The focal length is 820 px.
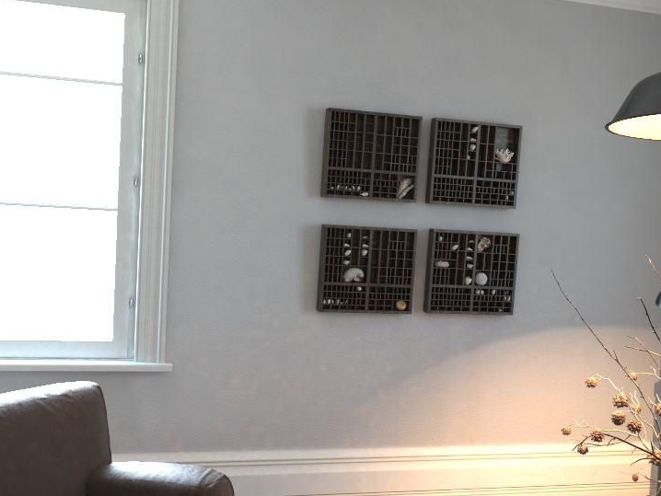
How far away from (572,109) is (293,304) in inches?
69.8

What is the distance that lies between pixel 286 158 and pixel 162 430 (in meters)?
1.38

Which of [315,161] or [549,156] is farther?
[549,156]

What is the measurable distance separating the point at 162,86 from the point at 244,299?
1.03 m

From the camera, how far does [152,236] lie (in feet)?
12.0

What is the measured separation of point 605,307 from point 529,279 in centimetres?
48

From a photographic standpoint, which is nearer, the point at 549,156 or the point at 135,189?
the point at 135,189

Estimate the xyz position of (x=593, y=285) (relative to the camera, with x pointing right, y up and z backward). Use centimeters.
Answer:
(139, -20, -431)

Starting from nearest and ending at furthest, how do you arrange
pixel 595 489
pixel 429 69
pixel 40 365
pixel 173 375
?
pixel 40 365
pixel 173 375
pixel 429 69
pixel 595 489

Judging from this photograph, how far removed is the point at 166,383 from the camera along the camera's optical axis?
3712 mm

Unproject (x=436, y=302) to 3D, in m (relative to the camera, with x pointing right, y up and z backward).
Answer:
(0.52, -0.27, -4.02)

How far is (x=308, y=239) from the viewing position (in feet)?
12.7

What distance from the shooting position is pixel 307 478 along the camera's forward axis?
3.86 metres

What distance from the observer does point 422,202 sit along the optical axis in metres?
4.04

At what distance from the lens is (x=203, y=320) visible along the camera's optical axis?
12.3 feet

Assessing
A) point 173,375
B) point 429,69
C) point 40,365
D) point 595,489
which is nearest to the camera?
point 40,365

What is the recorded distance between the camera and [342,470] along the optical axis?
3.92 m

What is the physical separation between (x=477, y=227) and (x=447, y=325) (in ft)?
1.69

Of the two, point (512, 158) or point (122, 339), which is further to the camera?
point (512, 158)

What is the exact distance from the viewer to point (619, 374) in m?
4.37

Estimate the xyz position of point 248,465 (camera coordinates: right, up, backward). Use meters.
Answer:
(-0.39, -1.02, -3.80)

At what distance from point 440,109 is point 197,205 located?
1290 mm

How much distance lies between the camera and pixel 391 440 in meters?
4.02
